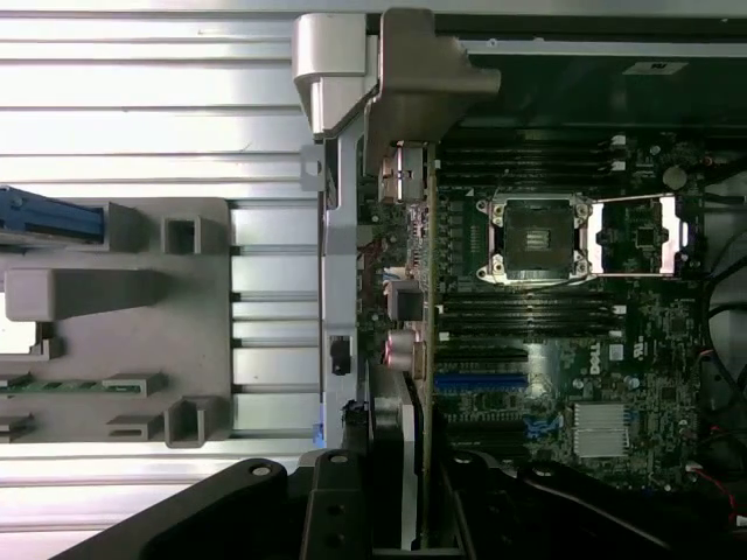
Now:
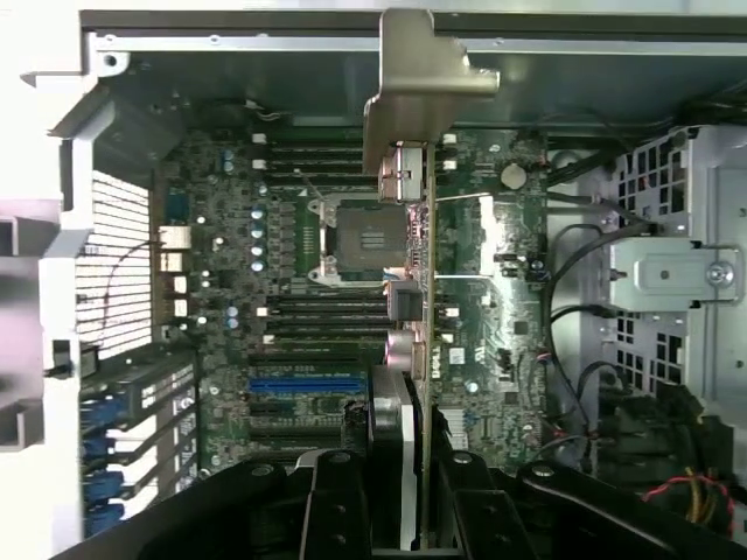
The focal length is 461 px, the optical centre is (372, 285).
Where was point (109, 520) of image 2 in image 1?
hidden
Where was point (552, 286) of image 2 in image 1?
[712, 284]
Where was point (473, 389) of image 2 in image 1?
[633, 384]
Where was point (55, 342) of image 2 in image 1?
[331, 337]
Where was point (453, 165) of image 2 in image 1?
[623, 166]
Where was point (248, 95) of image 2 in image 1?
hidden
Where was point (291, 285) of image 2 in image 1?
[457, 283]
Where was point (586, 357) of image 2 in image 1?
[736, 355]
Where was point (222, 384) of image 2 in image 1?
hidden
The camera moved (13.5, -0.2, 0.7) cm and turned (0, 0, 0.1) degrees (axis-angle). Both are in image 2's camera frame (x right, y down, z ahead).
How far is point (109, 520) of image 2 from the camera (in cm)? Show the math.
Match in image 1: hidden, so can't triangulate
Depth ≈ 25.4 cm
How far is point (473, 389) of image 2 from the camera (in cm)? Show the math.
Match in image 1: (633, 384)
Lens distortion: small
Without the rotation = (633, 384) rotated by (0, 0, -0.1) degrees = (633, 384)
Shift in x = 633 − 473 = 160 px
Pixels from centre = 633 − 372 = 261 px
Depth = (focal length × move right − pixels from centre × move ahead) / shift = (461 × 13.5 − 261 × 0.7) / 160 = (6223.5 − 182.7) / 160 = 6040.8 / 160 = 37.8 cm
